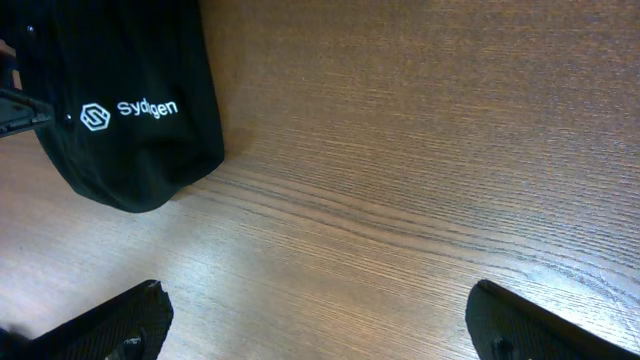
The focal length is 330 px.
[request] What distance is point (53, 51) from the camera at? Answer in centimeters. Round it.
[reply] 26cm.
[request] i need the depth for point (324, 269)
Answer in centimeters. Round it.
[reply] Looks like 27cm.
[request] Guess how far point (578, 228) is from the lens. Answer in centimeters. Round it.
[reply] About 19cm.
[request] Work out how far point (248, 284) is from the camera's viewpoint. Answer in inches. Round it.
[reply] Around 12in.
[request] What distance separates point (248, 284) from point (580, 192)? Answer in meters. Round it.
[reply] Roughly 0.26m.
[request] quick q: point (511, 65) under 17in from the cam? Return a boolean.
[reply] True
